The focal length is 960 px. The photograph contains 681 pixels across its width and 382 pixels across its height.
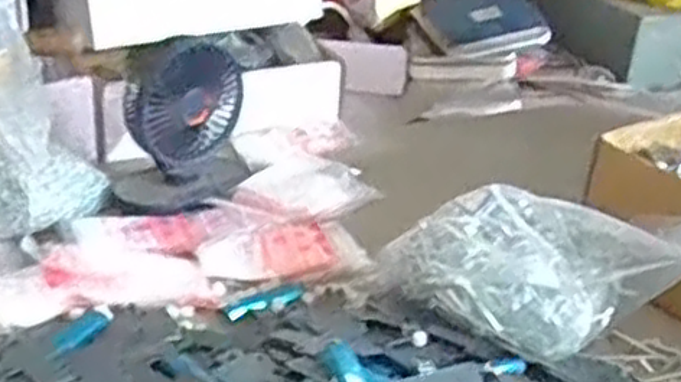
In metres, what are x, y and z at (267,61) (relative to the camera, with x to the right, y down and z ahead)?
(-0.088, -0.155, 1.179)

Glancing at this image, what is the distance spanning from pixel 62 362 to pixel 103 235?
0.181m

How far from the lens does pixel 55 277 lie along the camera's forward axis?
78.4cm

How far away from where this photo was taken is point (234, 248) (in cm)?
82.4

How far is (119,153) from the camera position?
1062 millimetres

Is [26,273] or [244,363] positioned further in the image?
[26,273]

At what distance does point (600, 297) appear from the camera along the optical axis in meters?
0.779

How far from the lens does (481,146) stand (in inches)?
52.10

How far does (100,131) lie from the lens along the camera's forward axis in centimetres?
104.2

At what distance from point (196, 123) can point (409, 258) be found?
25.8cm

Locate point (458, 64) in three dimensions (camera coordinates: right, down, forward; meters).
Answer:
(0.159, -0.169, 1.315)

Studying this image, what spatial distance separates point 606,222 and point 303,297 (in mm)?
257

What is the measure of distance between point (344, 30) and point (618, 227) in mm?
754

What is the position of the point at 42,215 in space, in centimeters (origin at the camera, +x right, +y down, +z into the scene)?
(-25.9, 2.3, 83.7)

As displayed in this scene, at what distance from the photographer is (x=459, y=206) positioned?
0.809 m

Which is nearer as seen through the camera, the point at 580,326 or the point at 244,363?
the point at 244,363

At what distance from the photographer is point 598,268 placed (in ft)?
2.563

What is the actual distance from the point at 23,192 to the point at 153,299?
0.155 meters

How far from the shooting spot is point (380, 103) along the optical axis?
1346 millimetres

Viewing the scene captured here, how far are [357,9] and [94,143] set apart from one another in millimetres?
511
